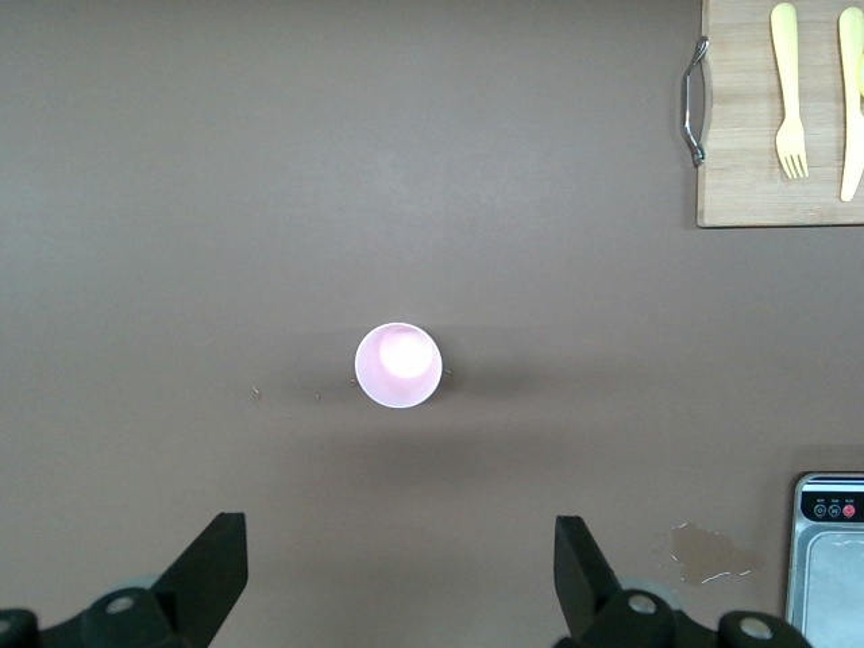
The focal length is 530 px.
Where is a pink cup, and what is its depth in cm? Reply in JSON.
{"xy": [397, 361], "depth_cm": 52.8}
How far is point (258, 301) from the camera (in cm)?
53.6
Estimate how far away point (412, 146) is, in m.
0.515
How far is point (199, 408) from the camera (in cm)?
55.0
